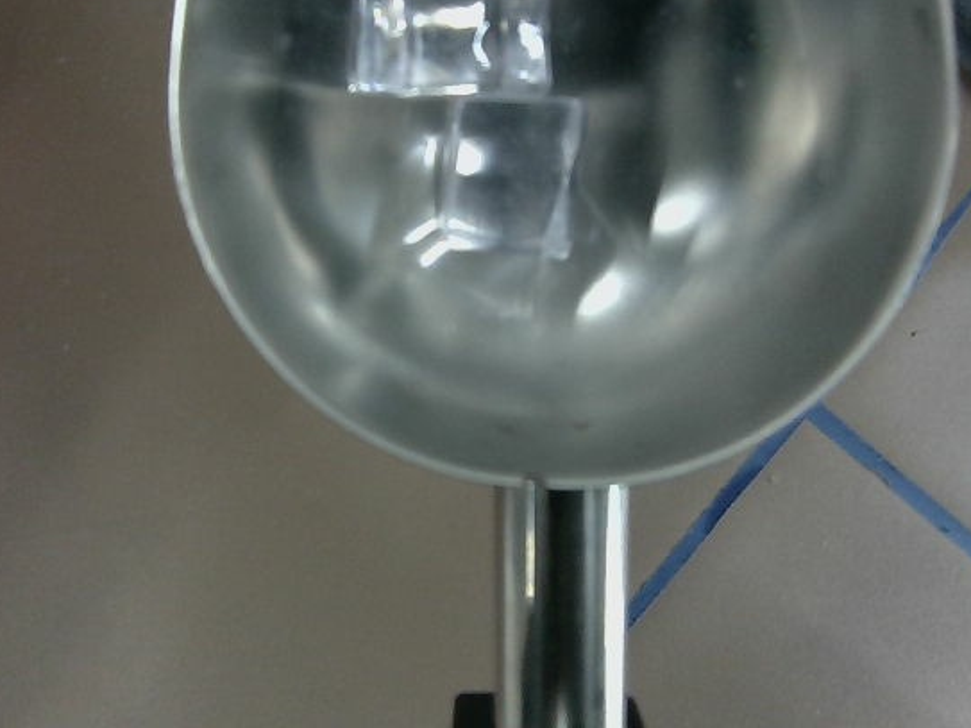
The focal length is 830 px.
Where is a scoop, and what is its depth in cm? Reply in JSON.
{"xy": [574, 226], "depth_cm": 13.7}
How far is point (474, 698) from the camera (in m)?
0.122
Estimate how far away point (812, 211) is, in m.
0.128
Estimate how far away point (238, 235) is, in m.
0.116
